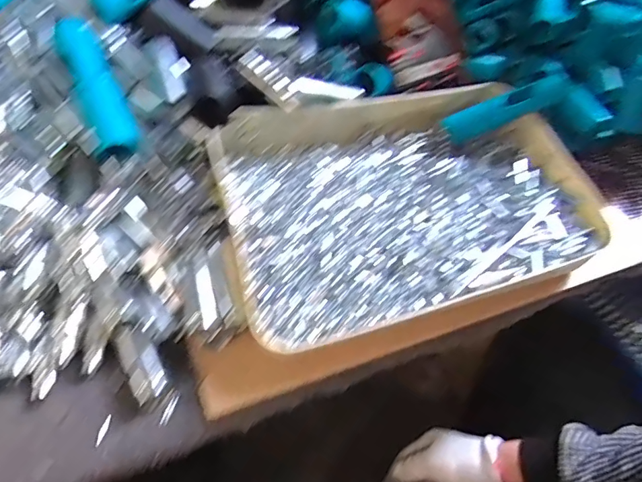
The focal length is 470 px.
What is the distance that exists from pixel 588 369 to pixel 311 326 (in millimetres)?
509

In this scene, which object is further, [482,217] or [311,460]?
[311,460]

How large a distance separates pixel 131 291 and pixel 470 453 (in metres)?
0.37

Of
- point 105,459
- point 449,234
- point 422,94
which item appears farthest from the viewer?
point 422,94

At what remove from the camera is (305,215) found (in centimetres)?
40.1

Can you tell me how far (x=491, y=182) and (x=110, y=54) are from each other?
0.37m

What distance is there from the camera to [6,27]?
15.19 inches

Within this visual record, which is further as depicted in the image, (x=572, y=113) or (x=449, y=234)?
(x=572, y=113)

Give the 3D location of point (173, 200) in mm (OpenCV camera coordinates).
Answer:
(-118, -32, 370)

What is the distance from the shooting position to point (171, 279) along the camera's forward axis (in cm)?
36.8

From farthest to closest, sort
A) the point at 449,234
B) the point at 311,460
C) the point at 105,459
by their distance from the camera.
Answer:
the point at 311,460 → the point at 449,234 → the point at 105,459

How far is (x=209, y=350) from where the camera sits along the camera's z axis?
36.2cm

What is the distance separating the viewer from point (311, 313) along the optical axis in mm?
346

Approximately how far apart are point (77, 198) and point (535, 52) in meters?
0.50

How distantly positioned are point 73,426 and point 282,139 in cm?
29.8

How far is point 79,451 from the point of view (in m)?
0.32

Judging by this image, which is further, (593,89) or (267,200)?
(593,89)

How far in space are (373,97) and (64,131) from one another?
0.27 metres

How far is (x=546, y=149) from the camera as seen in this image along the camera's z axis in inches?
18.11

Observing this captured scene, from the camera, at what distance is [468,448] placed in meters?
0.49

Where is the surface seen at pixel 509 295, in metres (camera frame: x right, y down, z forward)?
(0.166, 0.048, 0.411)

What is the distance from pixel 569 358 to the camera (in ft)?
2.16

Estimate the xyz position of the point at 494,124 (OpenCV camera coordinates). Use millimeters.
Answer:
(181, -122, 485)
